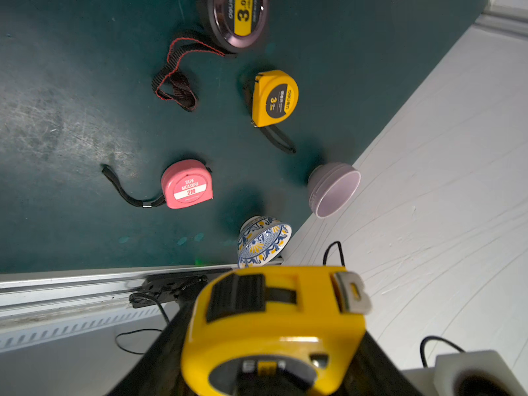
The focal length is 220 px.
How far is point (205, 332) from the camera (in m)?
0.057
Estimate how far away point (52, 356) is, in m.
0.323
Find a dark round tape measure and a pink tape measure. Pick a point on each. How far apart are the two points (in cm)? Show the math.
Dark round tape measure: at (235, 19), depth ~ 17.2 cm
Pink tape measure: at (187, 179), depth ~ 26.3 cm
Offset in the image plane ~ 13.1 cm
Depth offset = 26.3 - 17.2 = 9.1 cm
Straight-line distance = sqrt(offset in the image plane**2 + depth offset**2) = sqrt(13.1**2 + 9.1**2) = 16.0 cm
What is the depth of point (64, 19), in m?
0.150
